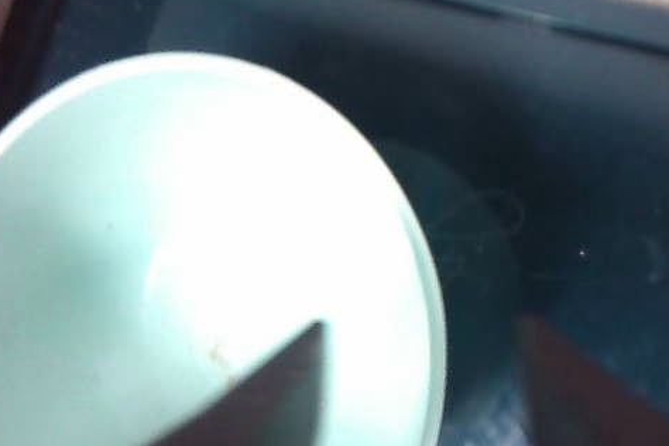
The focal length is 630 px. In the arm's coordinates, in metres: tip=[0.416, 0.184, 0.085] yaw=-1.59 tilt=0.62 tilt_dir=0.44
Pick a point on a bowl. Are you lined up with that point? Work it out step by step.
Bowl: at (178, 208)
Going straight down, the gripper lands at: (425, 337)
Offset right in the image ≈ -0.081 m
Offset up in the image ≈ 0.031 m
Image right, in the arm's axes = (cos(yaw), sin(yaw)) = (cos(-1.59), sin(-1.59)) = (-0.019, -1.000)
Image up, in the arm's axes = (-sin(yaw), cos(yaw)) = (1.000, -0.019)
Move = offset right · image right + offset up · image up = -0.081 · (-0.019, -1.000) + 0.031 · (1.000, -0.019) = (0.033, 0.080) m
New position = tip + move = (0.416, 0.184) + (0.033, 0.080) = (0.449, 0.264) m
Distance to move = √(0.033² + 0.080²) = 0.087 m
Lined up (within 0.02 m)? 0.087 ≥ 0.02, so no
